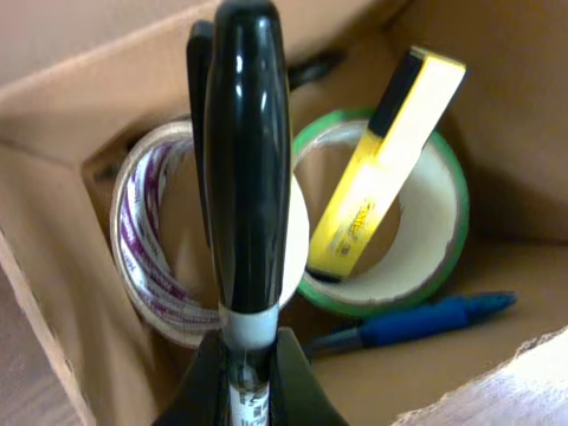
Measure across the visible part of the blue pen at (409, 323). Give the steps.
Real size: about 1.1 cm
Edges: (406, 310), (414, 340)
Size in the image = sqrt((414 - 406)^2 + (340 - 310)^2) = 31 px
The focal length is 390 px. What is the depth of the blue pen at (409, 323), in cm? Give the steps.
Distance = focal length * real size / size in the image = 390 * 1.1 / 31 = 13.8 cm
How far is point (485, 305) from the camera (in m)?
0.138
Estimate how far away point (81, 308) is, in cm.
12.8
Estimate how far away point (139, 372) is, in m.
0.156
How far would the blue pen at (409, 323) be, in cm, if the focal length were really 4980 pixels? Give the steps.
Distance = focal length * real size / size in the image = 4980 * 1.1 / 31 = 176.7 cm
